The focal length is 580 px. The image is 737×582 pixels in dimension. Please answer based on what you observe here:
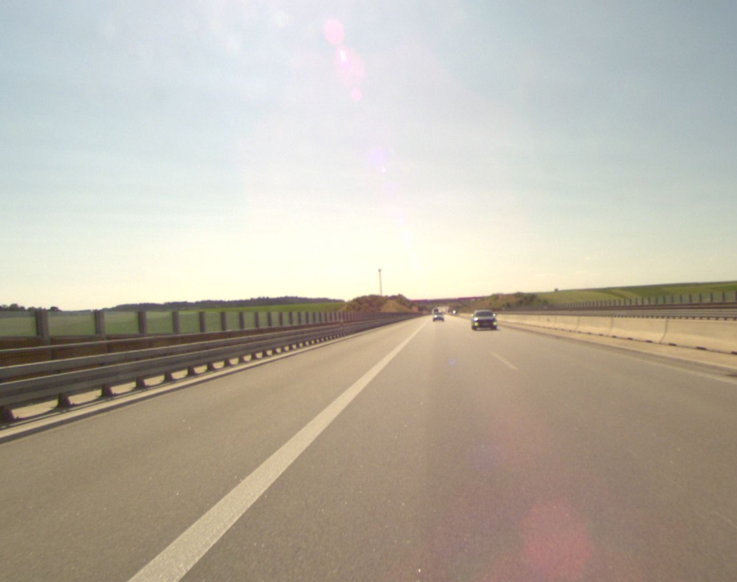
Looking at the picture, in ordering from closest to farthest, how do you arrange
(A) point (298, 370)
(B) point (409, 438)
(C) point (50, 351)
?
(B) point (409, 438) < (C) point (50, 351) < (A) point (298, 370)

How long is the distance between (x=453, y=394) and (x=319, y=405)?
2.65 meters

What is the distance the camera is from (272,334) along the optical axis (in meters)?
27.5

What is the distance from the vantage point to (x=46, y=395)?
393 inches

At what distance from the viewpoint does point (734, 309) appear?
38.4m

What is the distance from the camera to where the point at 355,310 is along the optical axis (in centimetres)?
5581

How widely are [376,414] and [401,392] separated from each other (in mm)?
2498

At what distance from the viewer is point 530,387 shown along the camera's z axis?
11592 millimetres

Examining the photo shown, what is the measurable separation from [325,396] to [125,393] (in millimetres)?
4610

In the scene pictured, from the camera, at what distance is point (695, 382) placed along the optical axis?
11.1 metres

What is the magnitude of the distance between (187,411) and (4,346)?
3.51 metres

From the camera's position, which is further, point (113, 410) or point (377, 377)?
point (377, 377)

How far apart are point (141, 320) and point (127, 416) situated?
6.04m

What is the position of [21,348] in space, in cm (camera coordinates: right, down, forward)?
(-632, 110, 1160)

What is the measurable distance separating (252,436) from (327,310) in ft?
111

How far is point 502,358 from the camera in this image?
18.7 m

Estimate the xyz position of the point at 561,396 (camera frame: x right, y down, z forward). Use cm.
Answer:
(361, 195, 1029)

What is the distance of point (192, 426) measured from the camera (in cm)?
928

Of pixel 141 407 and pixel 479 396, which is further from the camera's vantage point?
pixel 141 407

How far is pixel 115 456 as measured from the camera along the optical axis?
24.7 feet

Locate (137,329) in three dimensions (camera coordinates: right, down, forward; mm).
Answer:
(-5982, 1059, 16189)

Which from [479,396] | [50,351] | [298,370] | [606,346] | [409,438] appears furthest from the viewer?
[606,346]

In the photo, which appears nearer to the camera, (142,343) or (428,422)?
(428,422)
